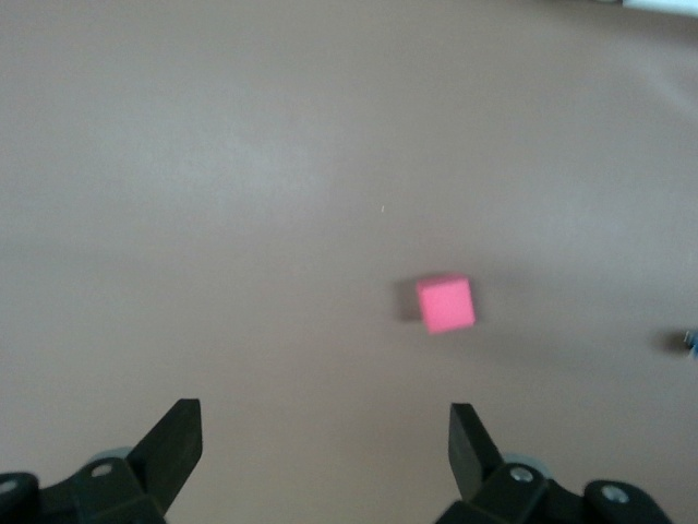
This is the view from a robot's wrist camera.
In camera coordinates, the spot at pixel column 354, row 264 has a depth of 59.7 cm.
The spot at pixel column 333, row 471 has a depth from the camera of 63.7 cm.
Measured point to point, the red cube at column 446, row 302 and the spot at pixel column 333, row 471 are 31.7 cm apart.
